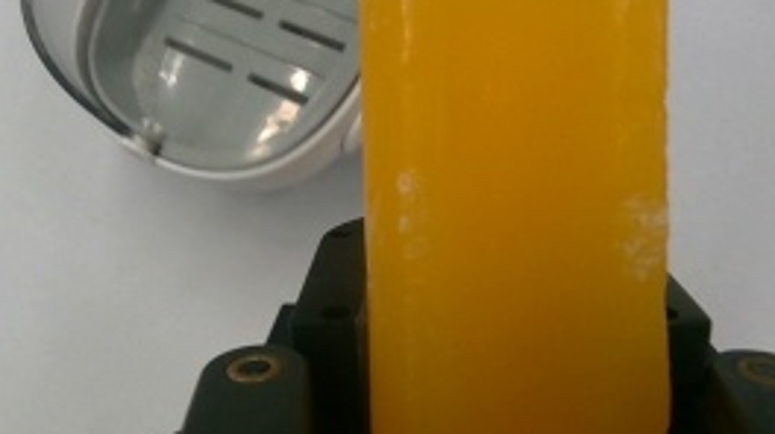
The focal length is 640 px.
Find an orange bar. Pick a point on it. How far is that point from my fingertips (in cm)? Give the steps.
Where the fingertips would meet: pixel (488, 299), depth: about 11.2 cm
Orange bar: pixel (515, 24), depth: about 6.9 cm
Forward = object depth - fingertip depth = 6.9 - 11.2 = -4.3 cm
Right of the fingertips: about -0.1 cm
Down from the fingertips: about -3.1 cm
Total distance = sqrt(forward^2 + right^2 + down^2) = sqrt((-4.3)^2 + (-0.1)^2 + (-3.1)^2) = 5.3 cm
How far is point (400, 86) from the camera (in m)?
0.070
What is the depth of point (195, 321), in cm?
19.9
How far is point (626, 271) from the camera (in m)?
0.072
